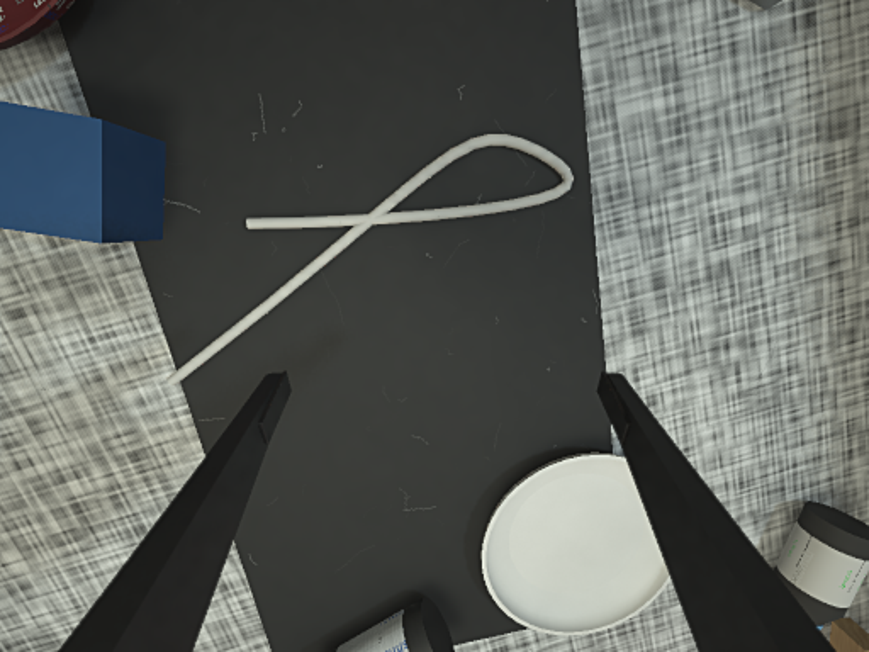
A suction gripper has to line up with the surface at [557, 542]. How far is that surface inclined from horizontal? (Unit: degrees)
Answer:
0°
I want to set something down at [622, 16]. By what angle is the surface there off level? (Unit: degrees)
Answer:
0°
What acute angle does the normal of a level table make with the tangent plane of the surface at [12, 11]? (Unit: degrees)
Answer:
59°
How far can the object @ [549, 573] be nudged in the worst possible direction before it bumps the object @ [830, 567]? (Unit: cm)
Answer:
8.6 centimeters
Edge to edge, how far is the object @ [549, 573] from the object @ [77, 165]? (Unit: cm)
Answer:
26.3 centimeters
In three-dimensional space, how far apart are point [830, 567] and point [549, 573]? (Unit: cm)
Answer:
19.2 centimeters
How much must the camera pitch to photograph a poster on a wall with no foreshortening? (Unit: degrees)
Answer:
76°
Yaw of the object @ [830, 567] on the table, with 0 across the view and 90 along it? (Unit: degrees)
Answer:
76°
